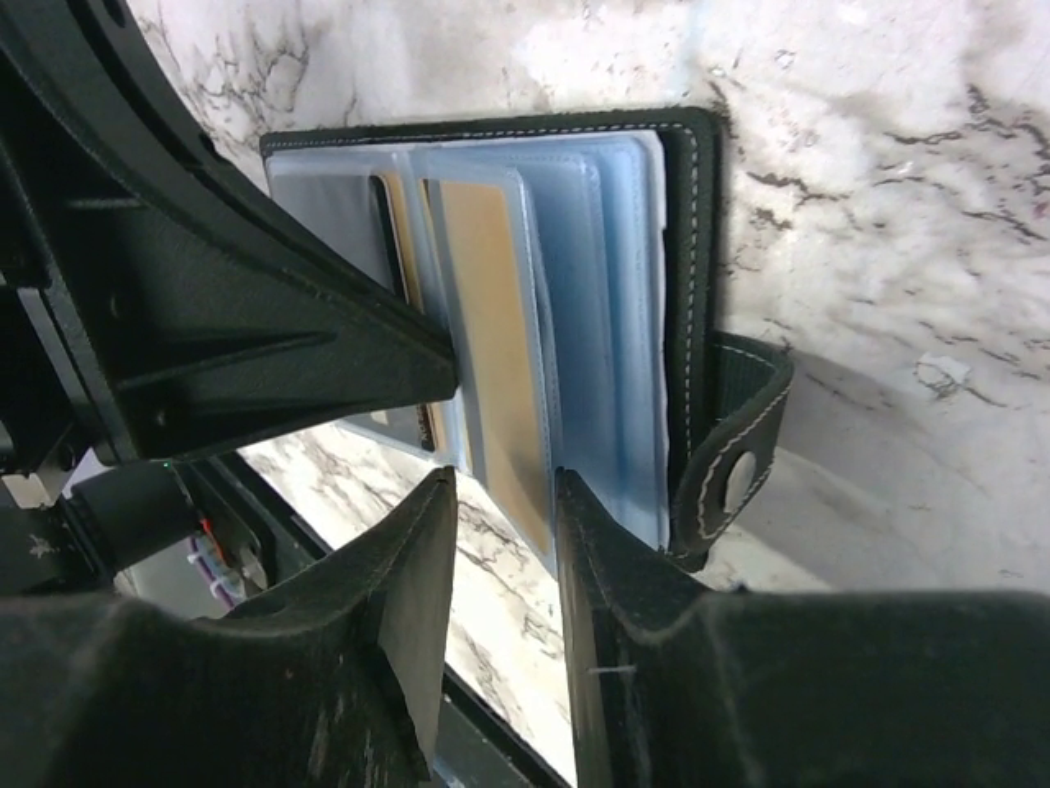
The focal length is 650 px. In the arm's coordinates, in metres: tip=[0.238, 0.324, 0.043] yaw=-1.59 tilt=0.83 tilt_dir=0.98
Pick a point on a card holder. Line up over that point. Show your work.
Card holder: pixel (727, 381)
Spot straight below the gripper: (522, 472)
Offset right in the image ≈ 0.039 m
Offset up in the image ≈ 0.029 m
Image right, in the arm's axes = (cos(yaw), sin(yaw)) = (cos(-1.59), sin(-1.59)) = (-0.019, -1.000)
Image up, in the arm's axes = (-sin(yaw), cos(yaw)) = (1.000, -0.019)
Move = offset right × image right + offset up × image up = 0.039 × (-0.019, -1.000) + 0.029 × (1.000, -0.019) = (0.028, -0.040) m
Target = tip + move = (0.238, 0.324) + (0.028, -0.040) = (0.266, 0.284) m
Length of the move = √(0.028² + (-0.040)²) = 0.049 m
Lined up to begin with (within 0.02 m)? 0.049 ≥ 0.02, so no
